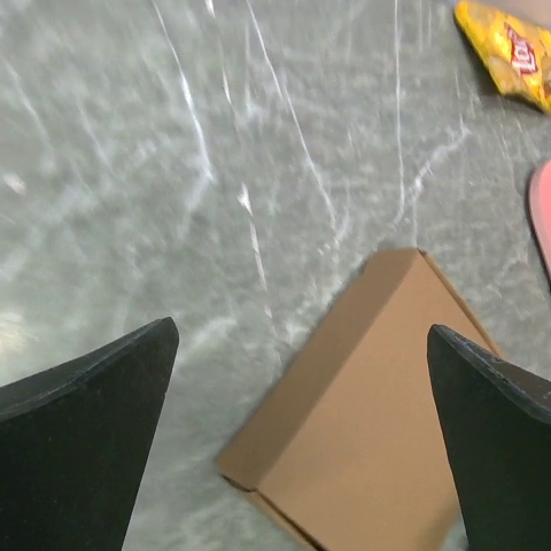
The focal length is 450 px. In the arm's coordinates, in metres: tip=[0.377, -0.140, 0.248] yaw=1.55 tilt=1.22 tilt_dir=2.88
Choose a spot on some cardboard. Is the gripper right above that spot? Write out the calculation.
Cardboard: at (340, 456)
Going straight down, the gripper lands at: (141, 367)
Error right in the picture: about 0.140 m
Error up in the picture: about -0.064 m
Picture right, in the arm's axes = (cos(yaw), sin(yaw)) = (cos(1.55), sin(1.55)) = (0.021, 1.000)
Picture up, in the arm's axes = (-sin(yaw), cos(yaw)) = (-1.000, 0.021)
Move = error right * picture right + error up * picture up = 0.140 * (0.021, 1.000) + (-0.064) * (-1.000, 0.021) = (0.067, 0.139) m
New position = tip + move = (0.377, -0.140) + (0.067, 0.139) = (0.444, -0.001) m
Length of the move = sqrt(0.067^2 + 0.139^2) = 0.154 m
Lined up (within 0.02 m)? 0.154 >= 0.02, so no
